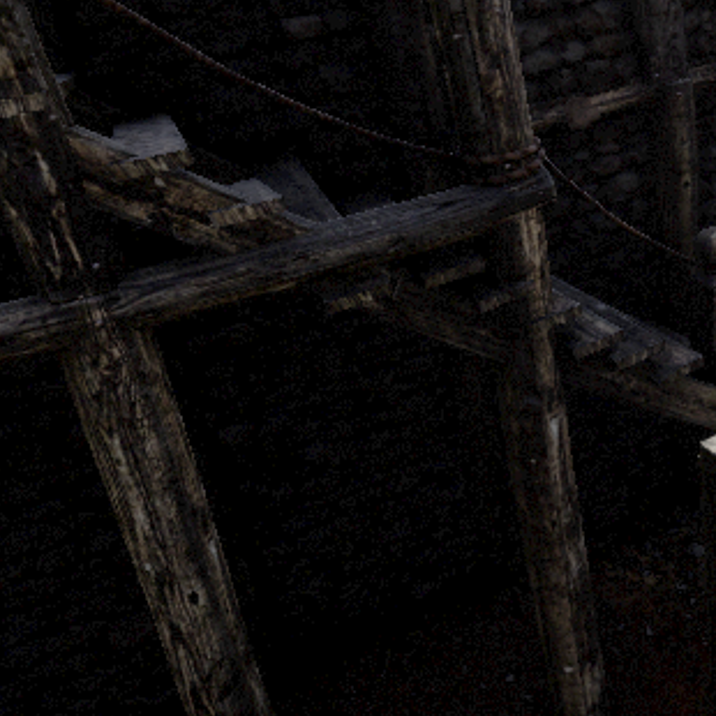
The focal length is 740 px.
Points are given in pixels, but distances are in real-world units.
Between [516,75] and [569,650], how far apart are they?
408 centimetres

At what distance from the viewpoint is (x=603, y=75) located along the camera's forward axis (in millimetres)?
6256

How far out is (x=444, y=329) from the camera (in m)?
4.33

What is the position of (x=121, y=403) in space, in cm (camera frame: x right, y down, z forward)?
(-116, 21, 392)

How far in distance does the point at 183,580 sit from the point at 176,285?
169 cm

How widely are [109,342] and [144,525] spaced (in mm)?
1055

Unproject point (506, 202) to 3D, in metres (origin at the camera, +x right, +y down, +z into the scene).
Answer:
(0.86, -0.89, 4.07)

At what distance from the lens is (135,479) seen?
409cm

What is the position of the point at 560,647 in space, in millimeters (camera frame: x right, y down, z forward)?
(1520, 2132, 5452)

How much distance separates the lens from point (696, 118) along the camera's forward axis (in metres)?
6.61

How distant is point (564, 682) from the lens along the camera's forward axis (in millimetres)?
5591

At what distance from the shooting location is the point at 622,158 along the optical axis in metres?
6.58

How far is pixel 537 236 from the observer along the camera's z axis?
4.20m

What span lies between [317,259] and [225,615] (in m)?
2.19

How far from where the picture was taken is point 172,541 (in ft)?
13.9

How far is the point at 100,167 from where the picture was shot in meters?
3.59
